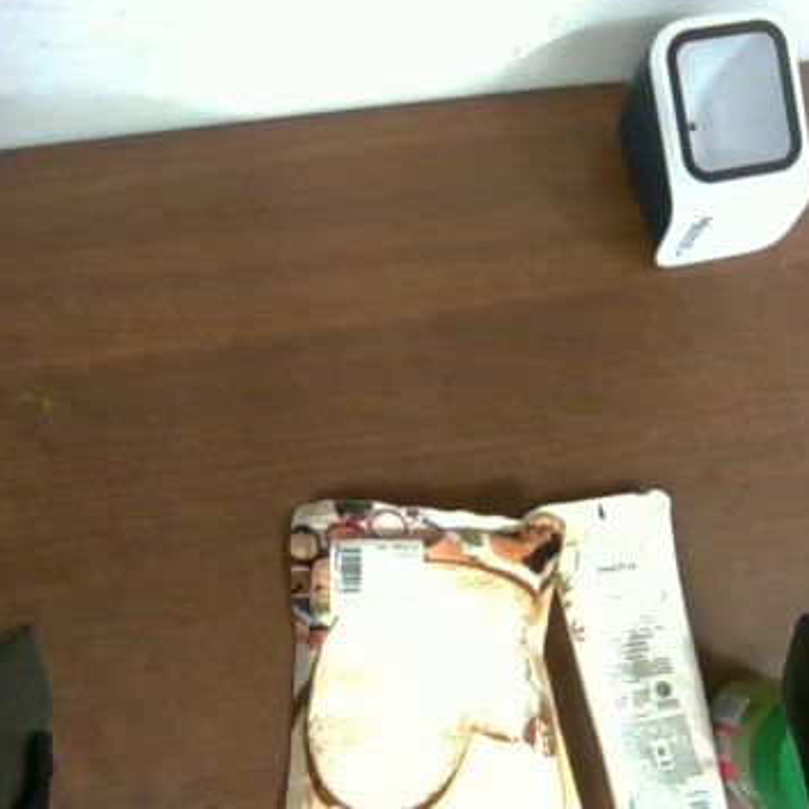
Counting only the direction the gripper points, the packet @ (422, 580) is ahead of the jaw tips by 0.240 metres.
